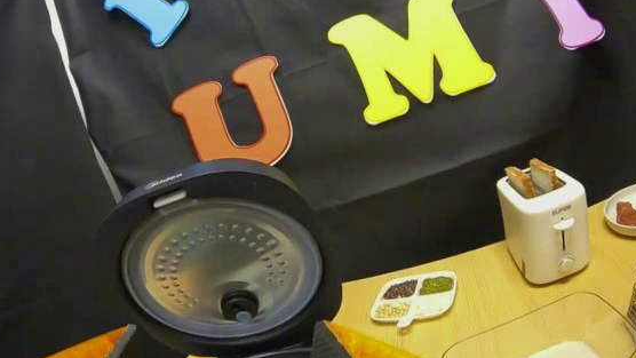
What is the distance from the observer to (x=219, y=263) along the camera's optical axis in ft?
1.085

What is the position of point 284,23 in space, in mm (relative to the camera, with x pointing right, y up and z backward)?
(-68, 444, -845)

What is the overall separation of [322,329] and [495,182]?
0.737 metres

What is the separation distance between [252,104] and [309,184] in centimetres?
26.8

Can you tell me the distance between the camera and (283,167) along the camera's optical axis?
2.842 ft

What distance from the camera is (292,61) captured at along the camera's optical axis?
0.849m

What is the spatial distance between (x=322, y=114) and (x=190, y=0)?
551mm

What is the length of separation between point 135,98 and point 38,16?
20.01 inches

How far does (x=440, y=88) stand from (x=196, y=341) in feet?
2.390

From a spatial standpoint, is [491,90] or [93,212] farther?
[93,212]

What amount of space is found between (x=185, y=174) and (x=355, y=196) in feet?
1.961

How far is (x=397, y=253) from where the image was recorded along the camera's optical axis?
0.827 metres

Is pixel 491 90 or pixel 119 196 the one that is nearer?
pixel 491 90

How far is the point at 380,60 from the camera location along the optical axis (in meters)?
0.798

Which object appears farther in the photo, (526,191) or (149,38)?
(149,38)

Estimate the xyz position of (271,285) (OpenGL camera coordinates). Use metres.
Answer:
(-0.042, -0.120, -0.346)

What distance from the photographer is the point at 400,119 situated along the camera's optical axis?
0.801 meters

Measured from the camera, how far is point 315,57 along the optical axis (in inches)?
32.89

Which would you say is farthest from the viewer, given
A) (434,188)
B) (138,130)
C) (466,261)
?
(138,130)

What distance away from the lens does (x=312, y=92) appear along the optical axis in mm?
841

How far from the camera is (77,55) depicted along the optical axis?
91.9 centimetres

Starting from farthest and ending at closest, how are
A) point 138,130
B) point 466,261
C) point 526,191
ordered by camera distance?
point 138,130 > point 466,261 > point 526,191

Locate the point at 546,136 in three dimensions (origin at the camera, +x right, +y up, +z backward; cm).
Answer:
(54.3, 10.4, -72.8)
